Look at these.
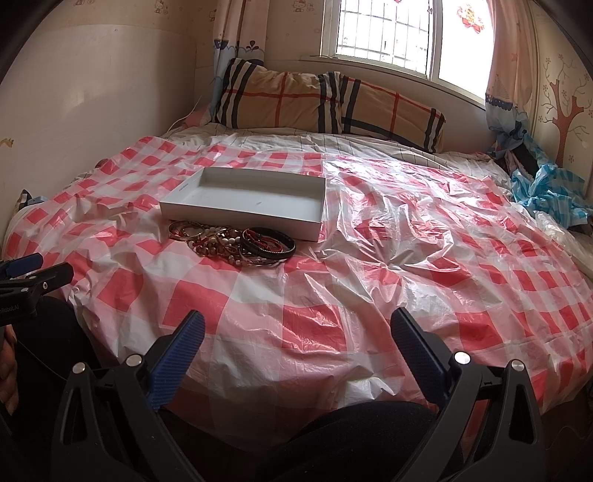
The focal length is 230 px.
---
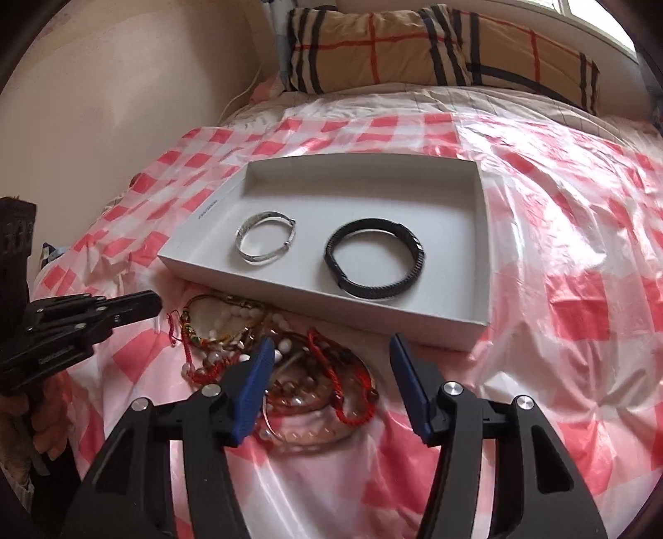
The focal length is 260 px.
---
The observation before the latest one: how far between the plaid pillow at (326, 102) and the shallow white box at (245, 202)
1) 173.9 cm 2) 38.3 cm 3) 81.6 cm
3

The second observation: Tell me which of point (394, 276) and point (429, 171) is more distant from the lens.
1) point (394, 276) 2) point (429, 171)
2

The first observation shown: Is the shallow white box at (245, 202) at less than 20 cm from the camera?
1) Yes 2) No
2

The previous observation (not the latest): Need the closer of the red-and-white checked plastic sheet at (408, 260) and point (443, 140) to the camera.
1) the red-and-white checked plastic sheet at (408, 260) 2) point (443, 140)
1

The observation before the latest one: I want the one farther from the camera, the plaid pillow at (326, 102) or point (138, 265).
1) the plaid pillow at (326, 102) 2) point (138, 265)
1

